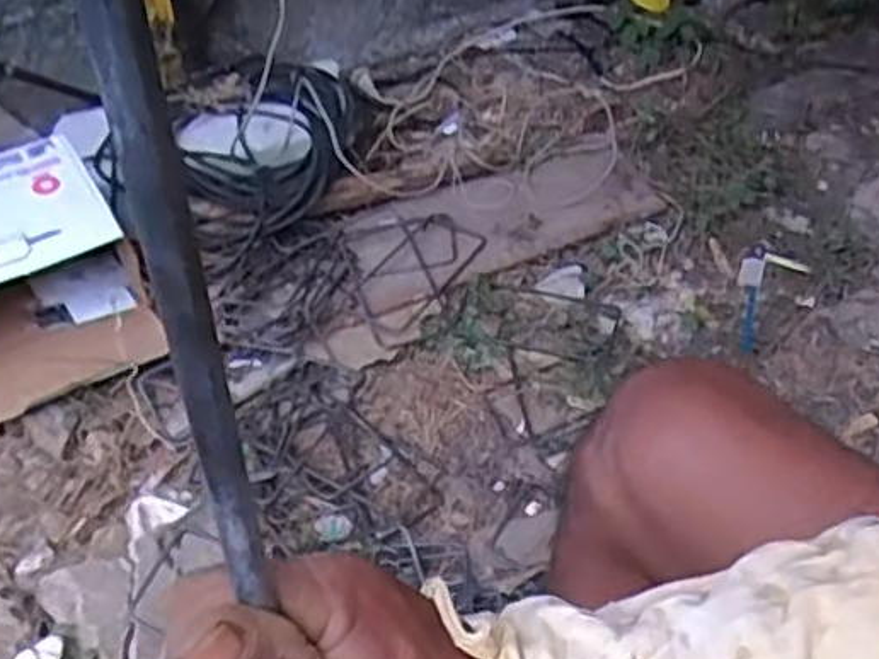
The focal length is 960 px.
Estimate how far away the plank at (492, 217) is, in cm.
126.2
